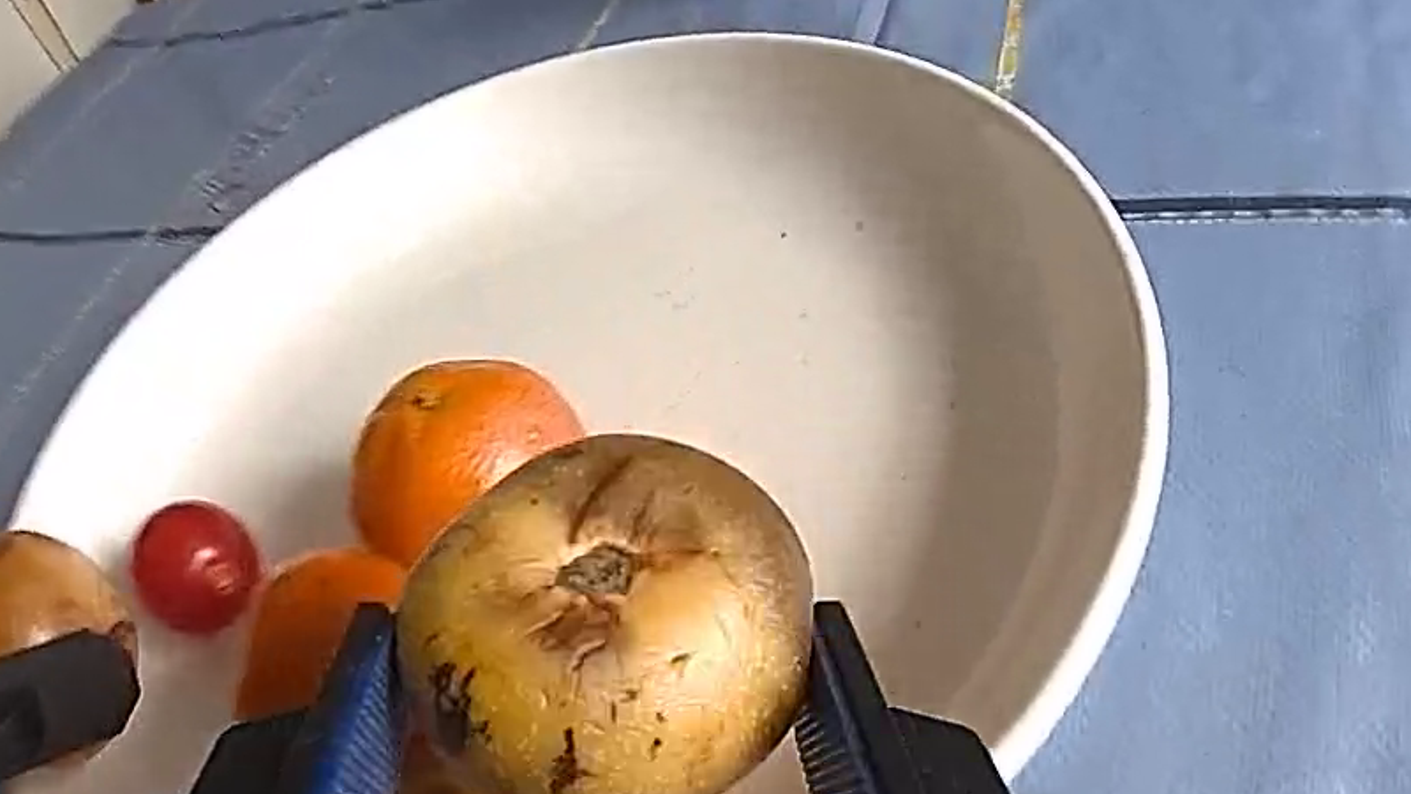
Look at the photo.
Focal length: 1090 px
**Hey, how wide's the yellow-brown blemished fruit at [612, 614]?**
roughly 44 millimetres

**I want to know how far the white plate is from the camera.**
roughly 252 millimetres

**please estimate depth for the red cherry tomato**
roughly 218 millimetres

